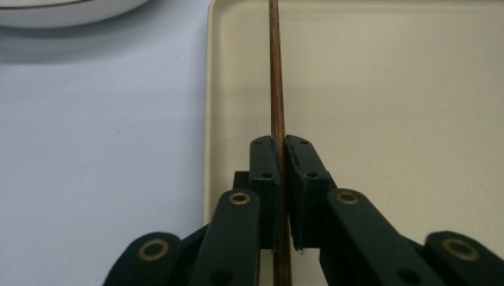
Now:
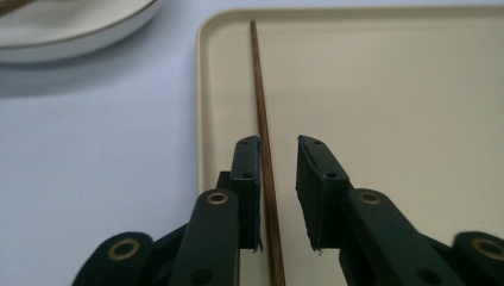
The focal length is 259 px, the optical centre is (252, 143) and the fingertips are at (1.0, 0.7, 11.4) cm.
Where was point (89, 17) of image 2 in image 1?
out of view
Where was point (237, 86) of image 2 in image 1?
[250, 75]
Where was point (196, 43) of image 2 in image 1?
[208, 16]
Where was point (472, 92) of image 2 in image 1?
out of view
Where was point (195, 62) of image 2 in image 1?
[206, 40]
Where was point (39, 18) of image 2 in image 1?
out of view
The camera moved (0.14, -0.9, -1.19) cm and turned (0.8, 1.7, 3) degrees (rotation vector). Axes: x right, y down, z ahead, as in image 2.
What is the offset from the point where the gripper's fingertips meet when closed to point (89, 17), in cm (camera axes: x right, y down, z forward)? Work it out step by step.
Same point in image 1: out of view, so can't triangulate
Depth by eye ≈ 19.9 cm
Right of the camera = (x - centre x) * depth / focal length = (89 - 252) * 19.9 / 259 = -12.5 cm
Down from the camera = (y - centre y) * depth / focal length = (17 - 143) * 19.9 / 259 = -9.7 cm
From the fingertips = (right, down, depth) - fingertips = (-12.5, -9.7, 19.9) - (1.0, 0.7, 11.4) = (-13.5, -10.4, 8.5) cm
Would the fingertips close on that exact spot? no
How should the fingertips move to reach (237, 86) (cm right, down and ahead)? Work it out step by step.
Same point in image 1: (250, 75)
Lens distortion: small
Corrected for the turn = (250, 75) rotated by (-0.8, -1.7, -3) degrees = (239, 79)
Shift in y = 79 - 86 = -7 px, too small to triangulate
Depth by eye ≈ 17.4 cm
Right of the camera = (x - centre x) * depth / focal length = (237 - 252) * 17.4 / 259 = -1.0 cm
Down from the camera = (y - centre y) * depth / focal length = (86 - 143) * 17.4 / 259 = -3.8 cm
From the fingertips = (right, down, depth) - fingertips = (-1.0, -3.8, 17.4) - (1.0, 0.7, 11.4) = (-2.0, -4.5, 6.0) cm
Would the fingertips close on that exact spot? no
